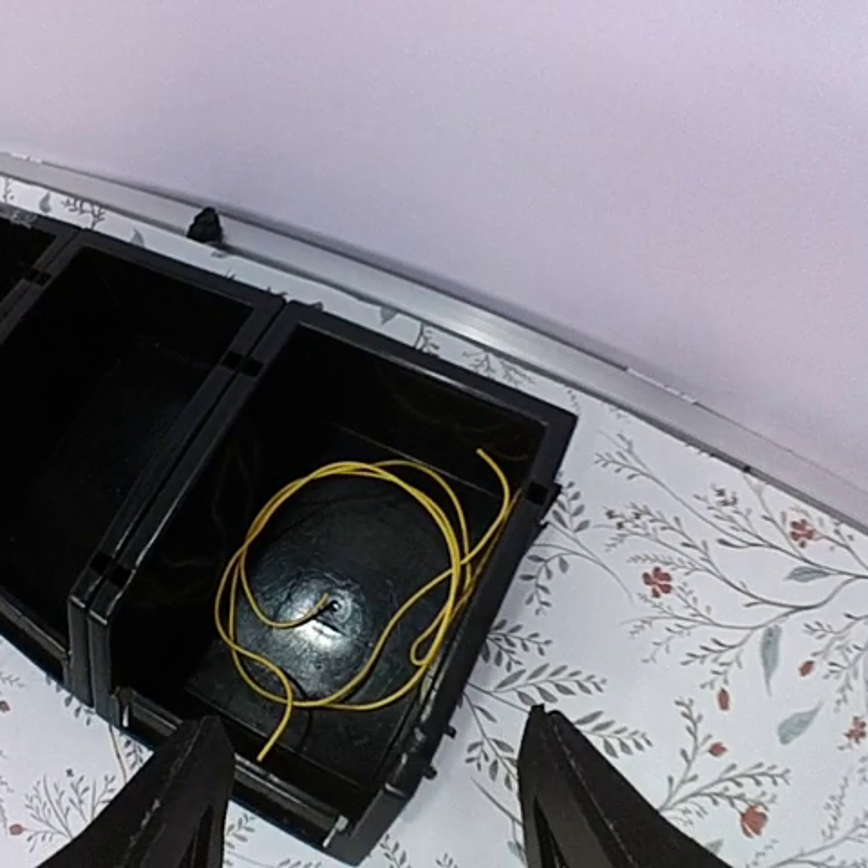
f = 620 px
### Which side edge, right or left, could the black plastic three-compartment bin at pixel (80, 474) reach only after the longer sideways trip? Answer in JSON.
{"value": "right"}

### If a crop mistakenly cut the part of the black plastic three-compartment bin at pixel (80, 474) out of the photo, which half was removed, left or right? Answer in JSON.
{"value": "left"}

